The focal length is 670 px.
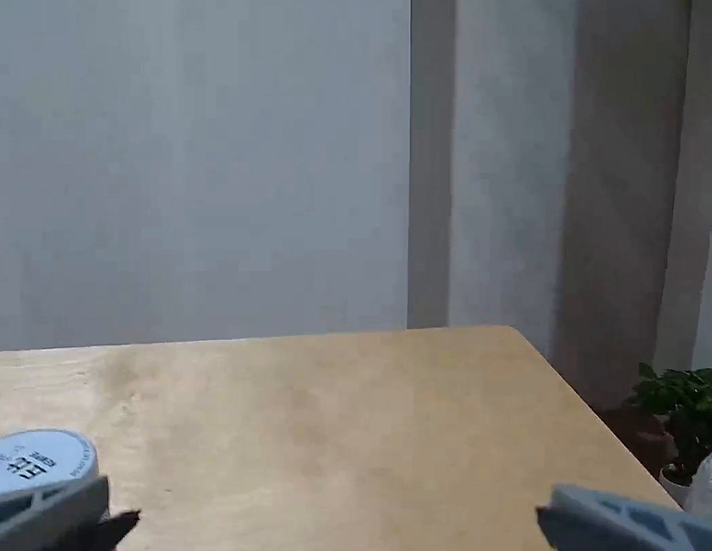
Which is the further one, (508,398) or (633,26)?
(633,26)

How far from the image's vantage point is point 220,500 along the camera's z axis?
0.368m

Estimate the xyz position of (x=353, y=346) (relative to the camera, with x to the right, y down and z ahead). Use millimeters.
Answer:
(-1, 61, 568)

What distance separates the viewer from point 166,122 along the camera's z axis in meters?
1.580

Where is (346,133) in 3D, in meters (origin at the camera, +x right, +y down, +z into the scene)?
(-0.018, -0.314, 1.470)

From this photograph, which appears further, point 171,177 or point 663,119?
point 663,119

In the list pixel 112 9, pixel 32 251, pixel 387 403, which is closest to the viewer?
pixel 387 403

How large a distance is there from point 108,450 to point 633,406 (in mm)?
1888

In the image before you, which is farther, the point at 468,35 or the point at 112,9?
the point at 468,35

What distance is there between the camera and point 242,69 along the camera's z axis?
55.27 inches

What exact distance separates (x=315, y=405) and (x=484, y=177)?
1.371 m

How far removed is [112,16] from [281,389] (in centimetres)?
131.8

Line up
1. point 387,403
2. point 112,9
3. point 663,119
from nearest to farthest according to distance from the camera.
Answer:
point 387,403, point 112,9, point 663,119

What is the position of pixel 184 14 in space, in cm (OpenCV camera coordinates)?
(-35.4, -54.4, 135.5)

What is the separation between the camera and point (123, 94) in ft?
5.079

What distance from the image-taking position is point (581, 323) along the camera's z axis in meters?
1.902

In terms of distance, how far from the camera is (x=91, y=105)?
1.545 metres

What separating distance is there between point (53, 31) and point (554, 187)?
1.309 m

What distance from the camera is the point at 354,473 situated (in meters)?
0.393

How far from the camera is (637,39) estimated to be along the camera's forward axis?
170.0 centimetres

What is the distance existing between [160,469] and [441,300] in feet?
4.826

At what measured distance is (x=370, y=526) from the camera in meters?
0.347

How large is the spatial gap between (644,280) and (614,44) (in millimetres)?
662
